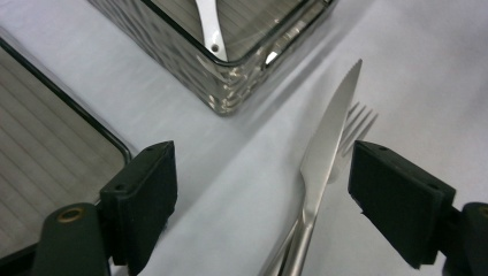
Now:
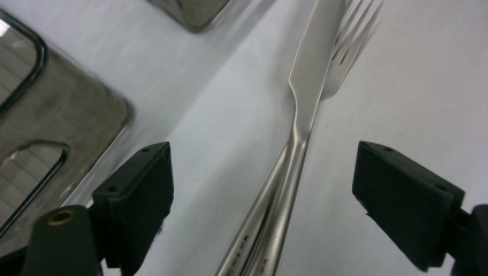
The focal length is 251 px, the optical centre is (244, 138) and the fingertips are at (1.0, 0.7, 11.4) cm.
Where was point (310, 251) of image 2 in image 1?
out of view
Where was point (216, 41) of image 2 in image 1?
[240, 126]
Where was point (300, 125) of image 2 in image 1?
[307, 207]
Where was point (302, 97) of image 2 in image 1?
[310, 180]
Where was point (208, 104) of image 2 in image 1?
[229, 180]
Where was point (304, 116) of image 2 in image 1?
[312, 198]
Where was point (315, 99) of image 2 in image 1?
[322, 183]
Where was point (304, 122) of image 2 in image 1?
[311, 203]
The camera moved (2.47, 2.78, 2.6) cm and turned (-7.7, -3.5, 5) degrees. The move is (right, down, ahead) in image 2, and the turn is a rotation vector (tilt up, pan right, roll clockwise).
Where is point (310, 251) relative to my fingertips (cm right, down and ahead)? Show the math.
Same point in image 1: out of view, so can't triangulate
Depth ~ 14.5 cm
Right of the camera = (x - centre x) * depth / focal length = (310 - 244) * 14.5 / 251 = 3.8 cm
Down from the camera = (y - centre y) * depth / focal length = (251 - 138) * 14.5 / 251 = 6.5 cm
Offset = (right, down, depth) - fingertips = (3.8, 6.5, 14.5) - (1.0, 0.7, 11.4) = (2.8, 5.8, 3.1) cm
Between the fingers? no
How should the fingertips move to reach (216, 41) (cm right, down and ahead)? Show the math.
Same point in image 1: (240, 126)
Lens distortion: small
Without the rotation = (240, 126) rotated by (7.7, 3.5, -5) degrees = (253, 92)
Shift in y = 92 - 41 = 51 px
Pixels from centre = 92 - 138 = -46 px
Depth = (focal length * move down - pixels from centre * move ahead) / shift = (251 * 2.78 - (-46) * 2.6) / 51 = (697.78 - (-119.6)) / 51 = 817.38 / 51 = 16.0 cm
Right of the camera = (x - centre x) * depth / focal length = (216 - 244) * 16.0 / 251 = -1.8 cm
Down from the camera = (y - centre y) * depth / focal length = (41 - 138) * 16.0 / 251 = -6.2 cm
Offset = (right, down, depth) - fingertips = (-1.8, -6.2, 16.0) - (1.0, 0.7, 11.4) = (-2.8, -6.9, 4.6) cm
Between the fingers? no
